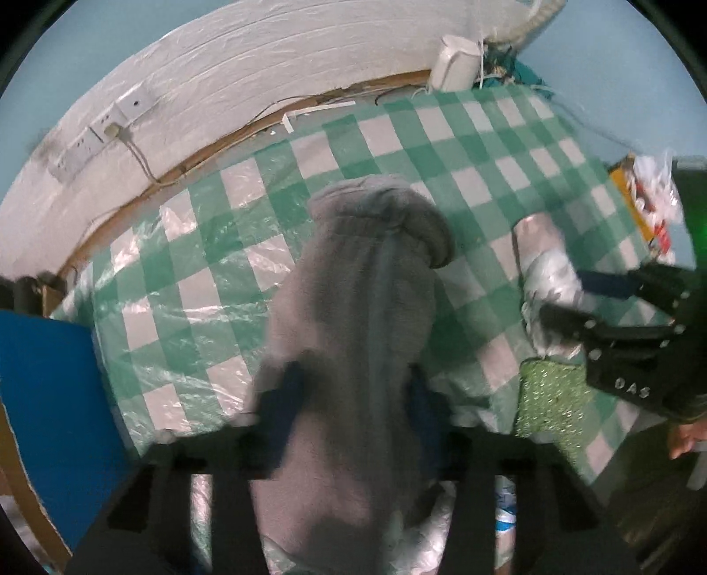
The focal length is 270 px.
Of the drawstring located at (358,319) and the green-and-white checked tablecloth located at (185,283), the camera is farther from the green-and-white checked tablecloth.
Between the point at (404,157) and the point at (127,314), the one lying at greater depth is the point at (404,157).
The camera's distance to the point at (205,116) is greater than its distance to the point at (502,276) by 31.4cm.
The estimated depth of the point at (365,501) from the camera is 9.0cm.
